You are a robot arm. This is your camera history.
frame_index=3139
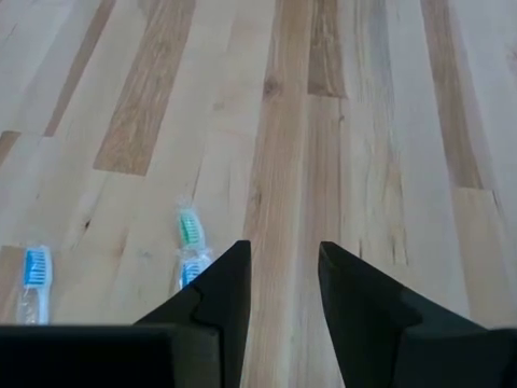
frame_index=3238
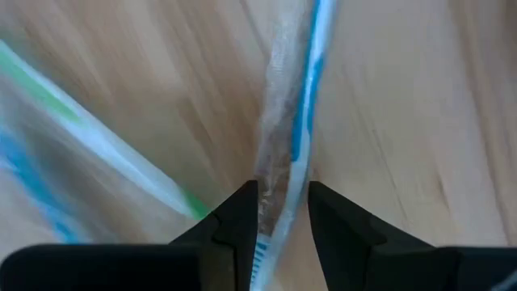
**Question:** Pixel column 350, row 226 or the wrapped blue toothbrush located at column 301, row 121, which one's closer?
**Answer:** Pixel column 350, row 226

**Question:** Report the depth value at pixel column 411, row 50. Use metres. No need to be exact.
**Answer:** Approx. 0.11 m

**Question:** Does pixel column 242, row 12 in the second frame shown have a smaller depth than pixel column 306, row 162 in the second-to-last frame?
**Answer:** Yep

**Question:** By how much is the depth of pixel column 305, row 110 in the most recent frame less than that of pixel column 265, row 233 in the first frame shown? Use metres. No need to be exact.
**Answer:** 0.17 m

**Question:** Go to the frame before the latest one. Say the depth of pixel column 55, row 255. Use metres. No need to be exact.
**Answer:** Approx. 0.25 m

